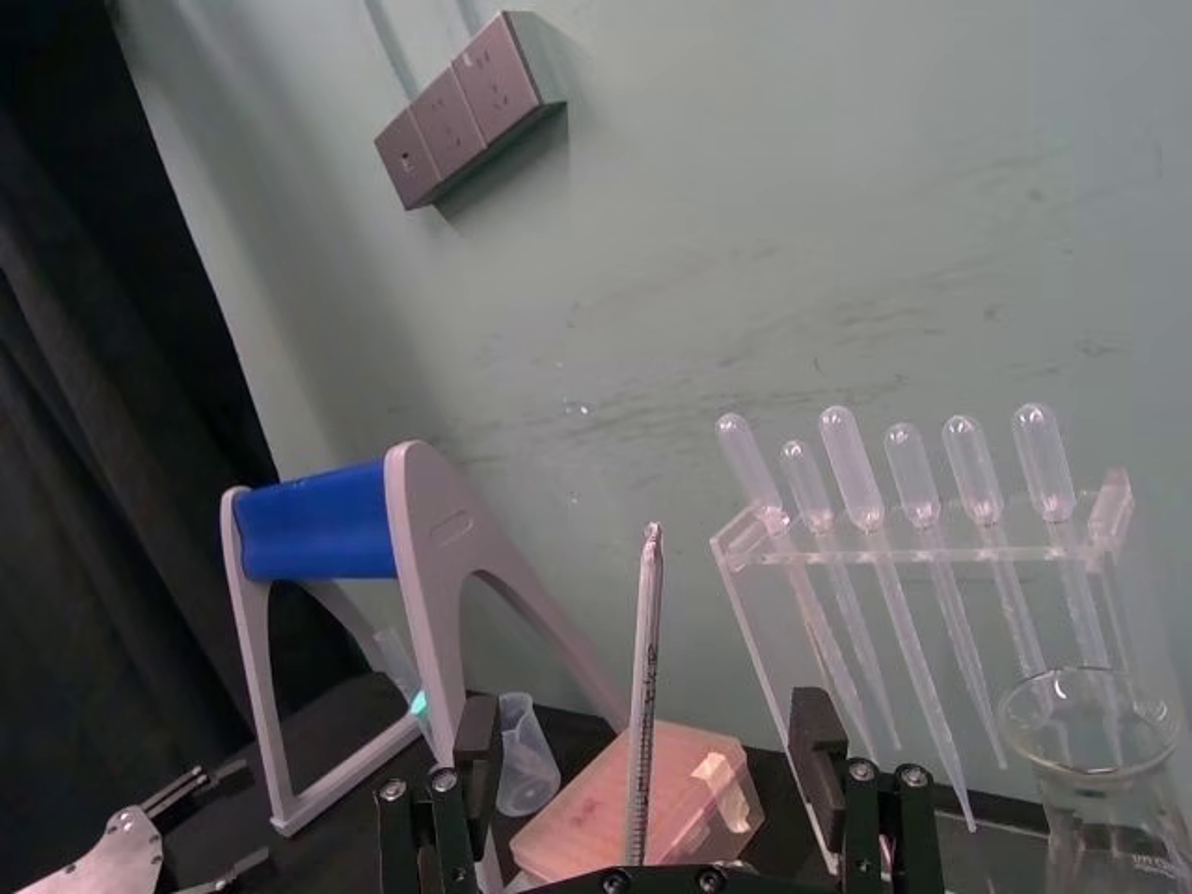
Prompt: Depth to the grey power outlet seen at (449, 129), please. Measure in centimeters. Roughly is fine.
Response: The depth is 75 cm.

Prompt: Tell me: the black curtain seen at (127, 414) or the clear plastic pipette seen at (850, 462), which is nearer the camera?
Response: Closer: the clear plastic pipette

